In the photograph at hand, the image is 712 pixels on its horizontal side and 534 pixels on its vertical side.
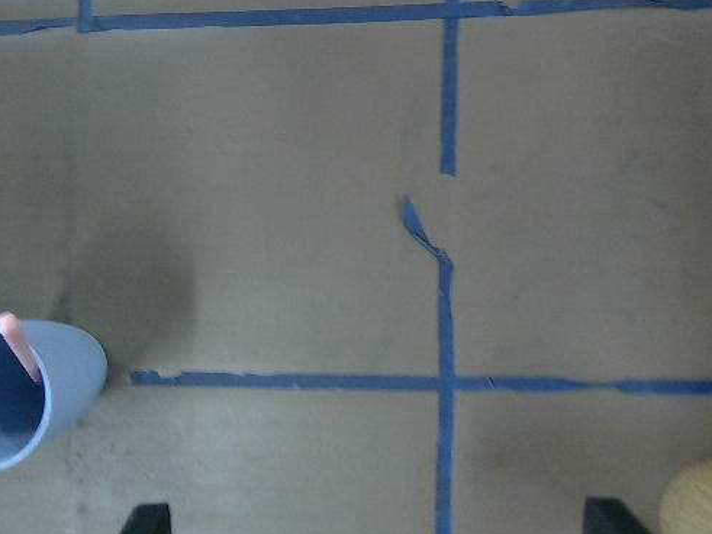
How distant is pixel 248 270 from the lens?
17.38 inches

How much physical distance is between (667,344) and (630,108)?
15.0 cm

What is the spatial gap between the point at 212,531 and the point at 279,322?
148 mm

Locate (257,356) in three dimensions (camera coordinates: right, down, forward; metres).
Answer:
(-0.065, 0.059, 0.442)

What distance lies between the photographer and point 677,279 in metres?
0.427

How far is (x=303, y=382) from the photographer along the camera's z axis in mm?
440

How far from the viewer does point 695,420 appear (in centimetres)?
42.9

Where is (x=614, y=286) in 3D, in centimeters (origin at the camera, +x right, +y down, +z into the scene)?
(16.2, 1.2, 42.9)

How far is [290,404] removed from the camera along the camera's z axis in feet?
1.447

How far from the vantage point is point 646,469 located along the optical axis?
43.1 cm

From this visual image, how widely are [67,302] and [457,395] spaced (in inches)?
10.56

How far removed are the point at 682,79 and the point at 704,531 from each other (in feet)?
0.883

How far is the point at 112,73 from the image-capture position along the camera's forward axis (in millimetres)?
445

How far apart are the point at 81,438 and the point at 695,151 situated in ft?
1.446

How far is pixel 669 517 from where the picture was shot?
1.372ft

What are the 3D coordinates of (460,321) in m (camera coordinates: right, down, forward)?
(0.067, 0.035, 0.435)

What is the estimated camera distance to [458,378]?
1.428 feet

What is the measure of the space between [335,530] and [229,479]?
77 mm
